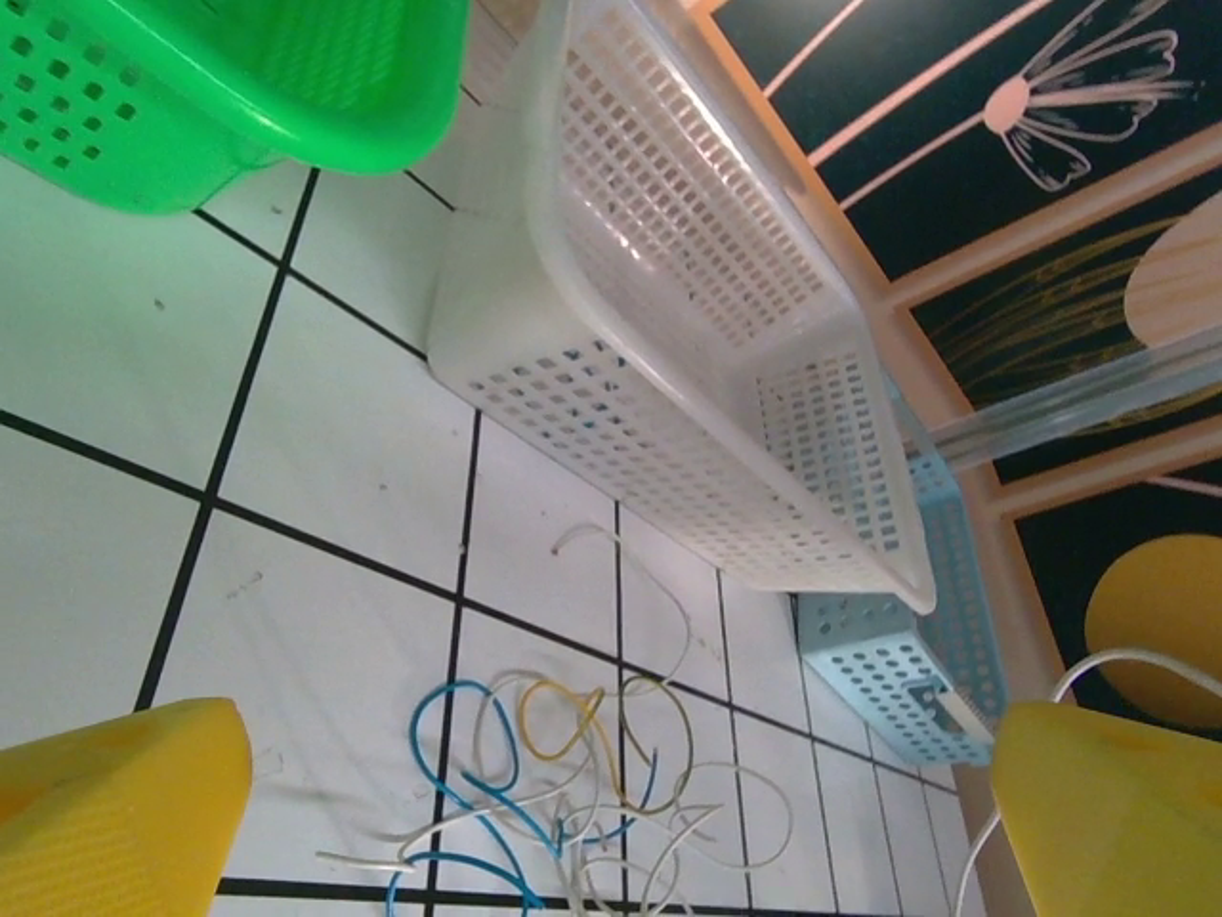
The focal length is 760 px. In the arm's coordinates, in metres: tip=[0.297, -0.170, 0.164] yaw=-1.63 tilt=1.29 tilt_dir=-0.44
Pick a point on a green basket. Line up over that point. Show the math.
Green basket: at (138, 104)
Going straight down, the gripper lands at: (74, 862)
Error right in the picture ≈ -0.073 m (as if seen from straight overhead; perspective puts the point's pixel right of the landing spot)
Error up in the picture ≈ 0.151 m
Picture right, in the arm's axes = (cos(yaw), sin(yaw)) = (cos(-1.63), sin(-1.63)) = (-0.059, -0.998)
Picture up, in the arm's axes = (-sin(yaw), cos(yaw)) = (0.998, -0.059)
Move = error right × picture right + error up × picture up = -0.073 × (-0.059, -0.998) + 0.151 × (0.998, -0.059) = (0.155, 0.064) m
Target = tip + move = (0.297, -0.170) + (0.155, 0.064) = (0.452, -0.106) m
Distance to move = √(0.155² + 0.064²) = 0.168 m
Lined up already (within 0.02 m)? 0.168 ≥ 0.02, so no
